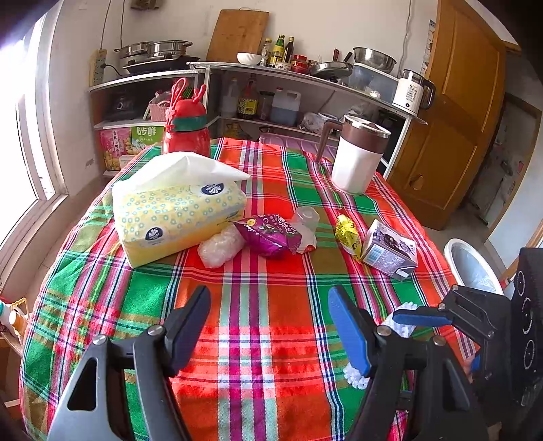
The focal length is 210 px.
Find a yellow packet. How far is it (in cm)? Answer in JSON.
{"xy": [347, 233], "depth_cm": 22.4}
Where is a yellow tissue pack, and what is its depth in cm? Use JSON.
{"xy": [176, 210], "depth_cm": 17.4}
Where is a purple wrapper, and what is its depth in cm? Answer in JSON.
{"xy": [267, 235], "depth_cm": 19.1}
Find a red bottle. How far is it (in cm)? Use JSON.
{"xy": [186, 132], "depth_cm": 25.4}
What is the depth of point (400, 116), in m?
1.010
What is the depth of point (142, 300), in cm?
15.8
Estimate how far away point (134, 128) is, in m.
0.862
